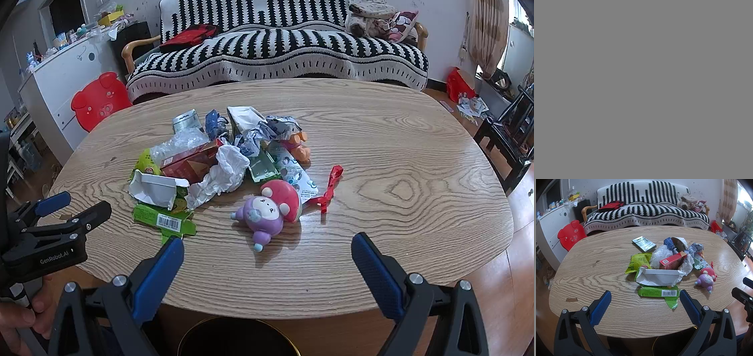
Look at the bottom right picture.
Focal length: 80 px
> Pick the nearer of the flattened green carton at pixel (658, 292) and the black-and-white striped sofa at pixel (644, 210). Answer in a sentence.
Between the flattened green carton at pixel (658, 292) and the black-and-white striped sofa at pixel (644, 210), the lens is nearest to the flattened green carton.
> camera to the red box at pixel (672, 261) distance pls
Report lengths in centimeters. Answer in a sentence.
The camera sees the red box at pixel (672, 261) at a depth of 21.3 cm.
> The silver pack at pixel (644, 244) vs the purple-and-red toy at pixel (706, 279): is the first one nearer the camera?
no
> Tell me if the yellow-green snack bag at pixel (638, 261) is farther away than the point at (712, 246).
no
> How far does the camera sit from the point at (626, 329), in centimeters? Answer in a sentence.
From the viewpoint of this photo, the point at (626, 329) is 15.7 cm away.
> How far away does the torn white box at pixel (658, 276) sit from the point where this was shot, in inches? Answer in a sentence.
Measured from the camera, the torn white box at pixel (658, 276) is 8.2 in away.
